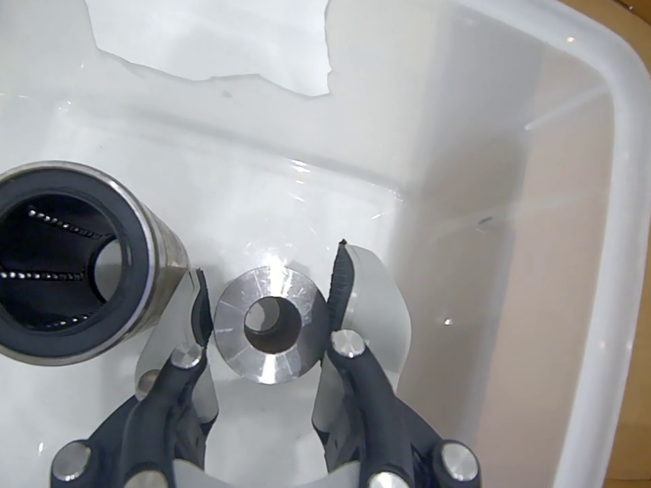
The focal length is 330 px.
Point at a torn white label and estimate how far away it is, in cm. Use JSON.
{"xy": [211, 14], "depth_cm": 8.9}
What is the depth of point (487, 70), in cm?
8.5
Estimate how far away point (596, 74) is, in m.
0.074
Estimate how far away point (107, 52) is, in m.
0.114
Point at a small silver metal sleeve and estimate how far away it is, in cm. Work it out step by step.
Location: (271, 335)
Edges: (271, 266), (271, 383)
Size in the image = 383 - 266 = 117 px
Real size: about 3.7 cm
Depth = focal length * real size / size in the image = 330 * 3.7 / 117 = 10.4 cm
